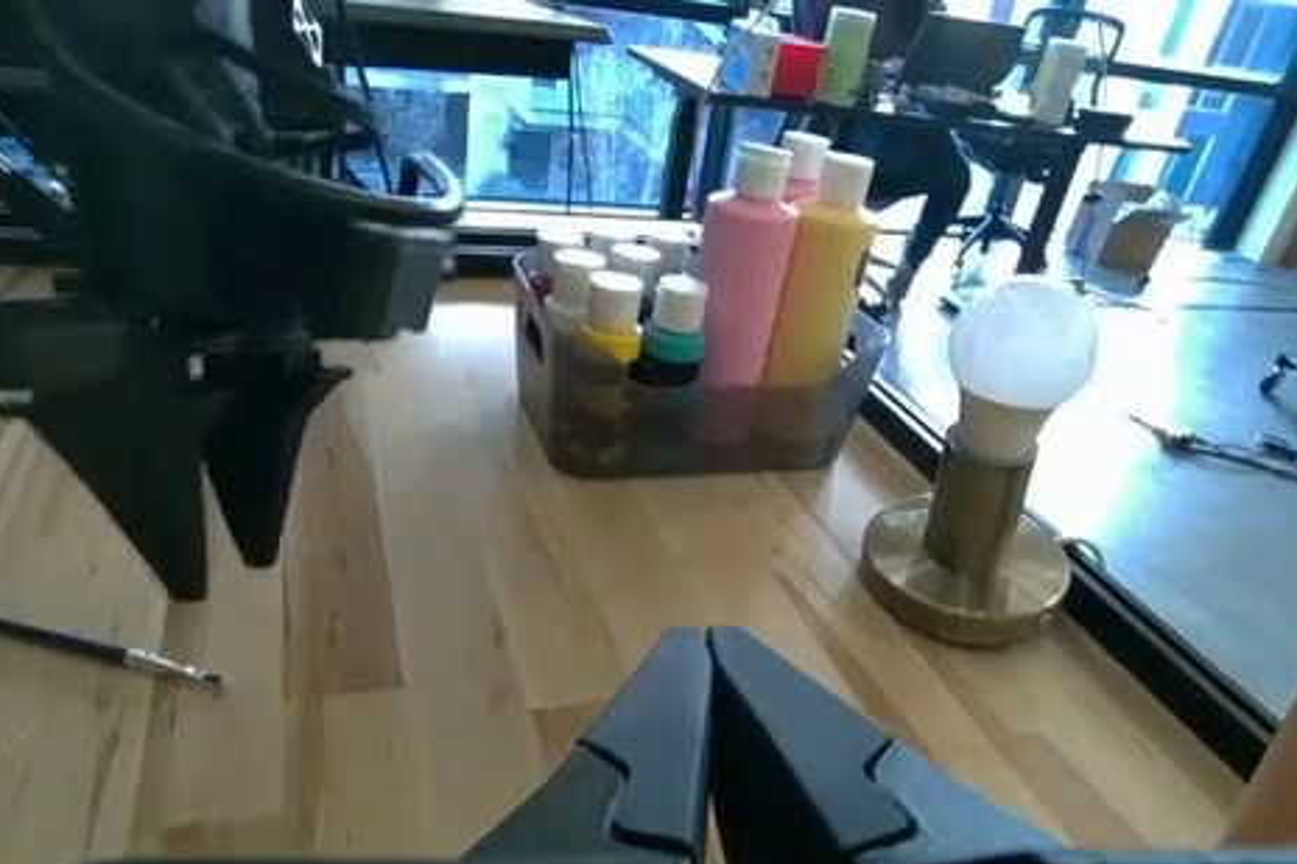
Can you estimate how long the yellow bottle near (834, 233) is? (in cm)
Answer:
It measures roughly 12.4 cm.
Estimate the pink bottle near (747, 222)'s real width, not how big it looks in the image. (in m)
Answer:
Around 0.046 m across.
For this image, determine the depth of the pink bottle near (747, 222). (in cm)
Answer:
I'd say 46.5 cm.
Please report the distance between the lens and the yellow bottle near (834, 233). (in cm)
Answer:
That's 47.7 cm.
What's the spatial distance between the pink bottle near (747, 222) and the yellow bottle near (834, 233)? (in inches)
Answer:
Just about 1.9 in.
